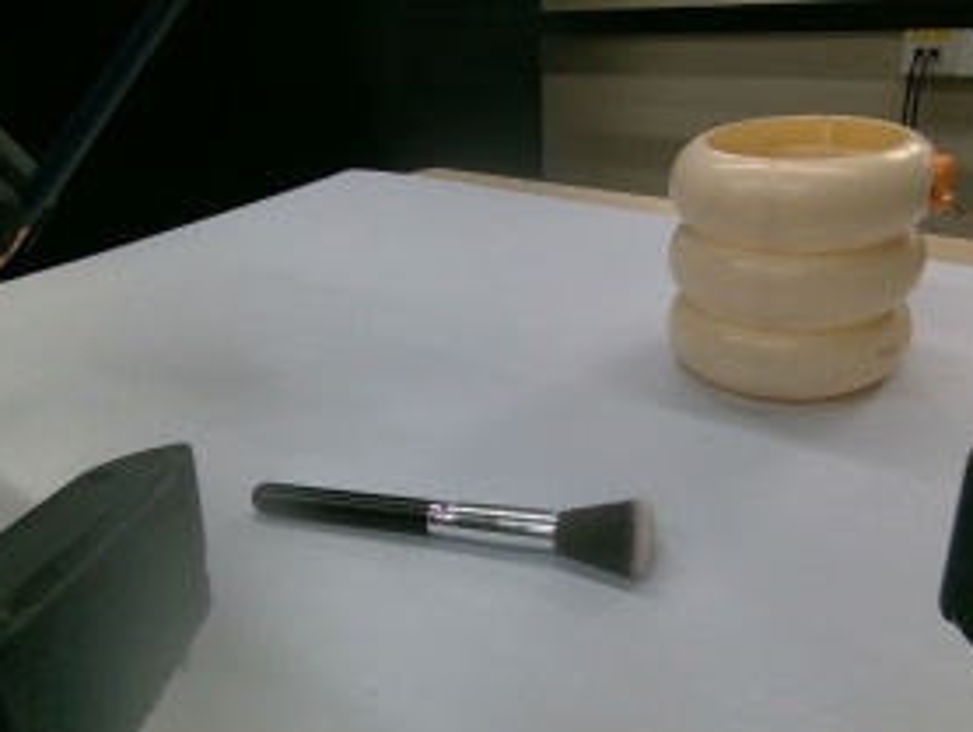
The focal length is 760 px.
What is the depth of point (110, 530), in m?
0.070
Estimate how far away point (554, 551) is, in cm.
25.1
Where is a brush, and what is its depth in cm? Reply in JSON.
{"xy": [456, 523], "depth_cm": 25.9}
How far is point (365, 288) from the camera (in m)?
0.477
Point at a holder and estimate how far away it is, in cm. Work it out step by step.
Position in the image: (803, 257)
Edge pixels: (670, 259), (925, 259)
Size in pixels = 925 - 670 = 255 px
Physical size ≈ 9.8 cm
Distance from the camera = focal length × physical size / size in pixels = 760 × 9.8 / 255 = 29.2 cm
